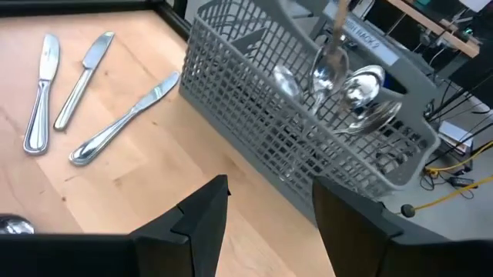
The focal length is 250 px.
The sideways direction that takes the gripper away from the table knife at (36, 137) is right.
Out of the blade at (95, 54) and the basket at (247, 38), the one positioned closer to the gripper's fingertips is the basket.
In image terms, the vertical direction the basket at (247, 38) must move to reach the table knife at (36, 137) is down.
